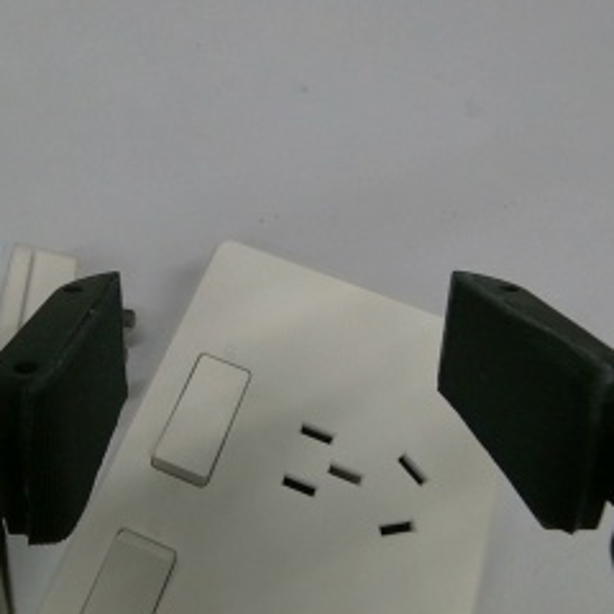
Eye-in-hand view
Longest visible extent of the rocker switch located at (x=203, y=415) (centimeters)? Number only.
2.9
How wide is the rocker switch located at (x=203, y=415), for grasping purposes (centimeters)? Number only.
1.3
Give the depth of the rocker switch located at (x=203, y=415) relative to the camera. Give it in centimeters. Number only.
13.2
